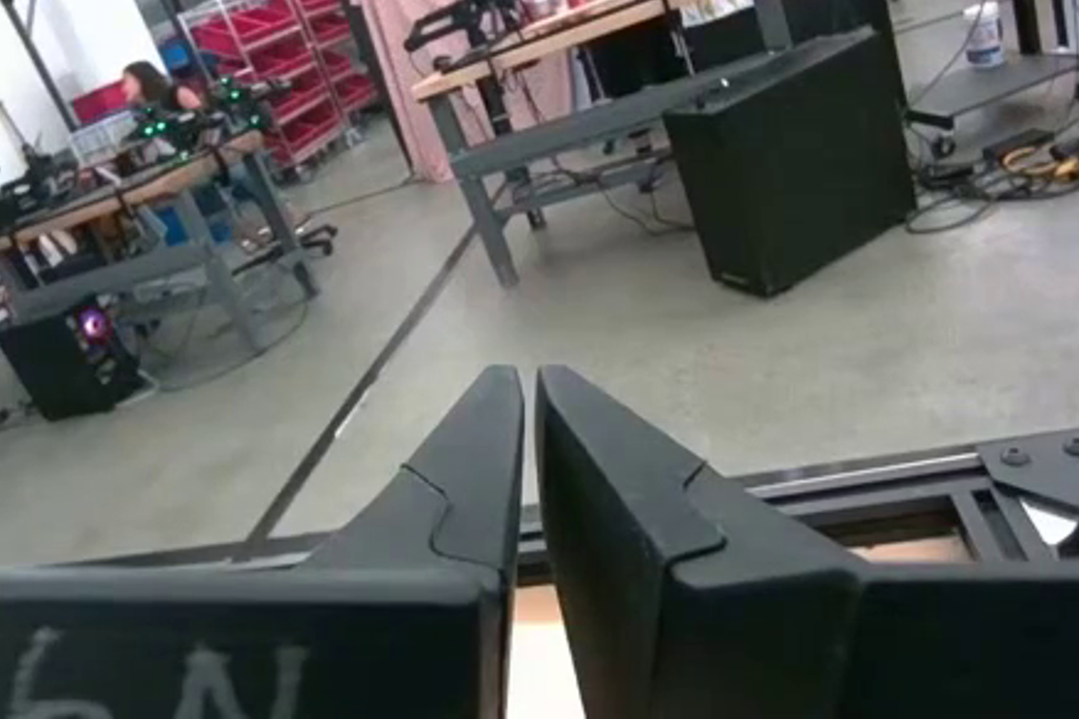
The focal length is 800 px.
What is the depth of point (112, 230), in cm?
322.8
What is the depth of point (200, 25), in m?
4.63
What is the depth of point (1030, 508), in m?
0.28
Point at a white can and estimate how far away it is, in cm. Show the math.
Location: (986, 33)
Endpoints: (982, 3), (986, 67)
Apparent span = √((986 - 982)² + (67 - 3)²) = 64 px
Actual span ≈ 24.5 cm
Depth = focal length · actual span / apparent span = 800 · 24.5 / 64 = 306.2 cm
